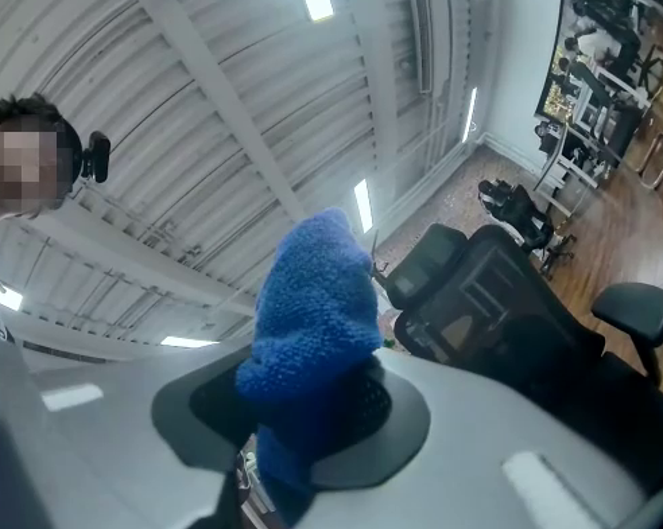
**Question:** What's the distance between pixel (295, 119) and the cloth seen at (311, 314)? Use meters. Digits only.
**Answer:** 2.12

